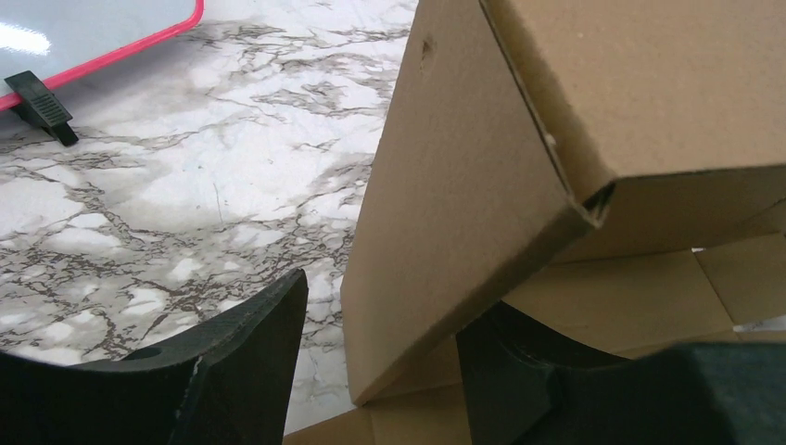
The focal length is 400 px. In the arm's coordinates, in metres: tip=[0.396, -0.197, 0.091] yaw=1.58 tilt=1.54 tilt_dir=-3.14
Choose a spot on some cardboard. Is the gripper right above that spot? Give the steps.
Cardboard: at (585, 113)
Spot straight below the gripper: (377, 277)
Gap right in the image ≈ 0.009 m
Gap up in the image ≈ -0.037 m (measured in the arm's xy plane; from this camera angle, the point appears above the landing spot)
Image right, in the arm's axes = (cos(yaw), sin(yaw)) = (cos(1.58), sin(1.58)) = (-0.009, 1.000)
Image up, in the arm's axes = (-sin(yaw), cos(yaw)) = (-1.000, -0.009)
Move = gap right · image right + gap up · image up = 0.009 · (-0.009, 1.000) + (-0.037) · (-1.000, -0.009) = (0.037, 0.009) m
Target = tip + move = (0.396, -0.197) + (0.037, 0.009) = (0.433, -0.188) m
Distance to move = √(0.037² + 0.009²) = 0.038 m
Lined up (within 0.02 m)? 0.038 ≥ 0.02, so no
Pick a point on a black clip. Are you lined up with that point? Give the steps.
Black clip: at (42, 111)
Spot straight below the gripper: (377, 277)
Gap right in the image ≈ -0.184 m
Gap up in the image ≈ 0.111 m
Image right, in the arm's axes = (cos(yaw), sin(yaw)) = (cos(1.58), sin(1.58)) = (-0.009, 1.000)
Image up, in the arm's axes = (-sin(yaw), cos(yaw)) = (-1.000, -0.009)
Move = gap right · image right + gap up · image up = -0.184 · (-0.009, 1.000) + 0.111 · (-1.000, -0.009) = (-0.109, -0.185) m
Target = tip + move = (0.396, -0.197) + (-0.109, -0.185) = (0.287, -0.382) m
Distance to move = √((-0.109)² + (-0.185)²) = 0.215 m
Lined up (within 0.02 m)? 0.215 ≥ 0.02, so no
